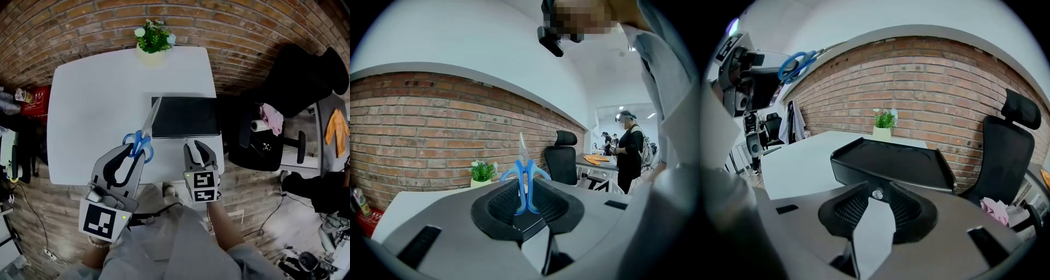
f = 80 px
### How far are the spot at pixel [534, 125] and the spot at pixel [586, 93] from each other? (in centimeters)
Approximately 279.3cm.

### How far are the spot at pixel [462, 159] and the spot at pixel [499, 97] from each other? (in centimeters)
Approximately 51.6cm.

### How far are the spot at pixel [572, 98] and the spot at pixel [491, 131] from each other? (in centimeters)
Approximately 141.1cm.

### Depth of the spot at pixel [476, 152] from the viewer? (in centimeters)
Looks like 49.2cm.

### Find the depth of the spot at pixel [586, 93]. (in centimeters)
Roughly 225.1cm.

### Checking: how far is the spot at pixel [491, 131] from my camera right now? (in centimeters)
About 55.9cm.

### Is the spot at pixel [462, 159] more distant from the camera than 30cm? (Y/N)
Y

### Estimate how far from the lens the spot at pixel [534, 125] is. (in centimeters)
Somewhere near 83.2cm.

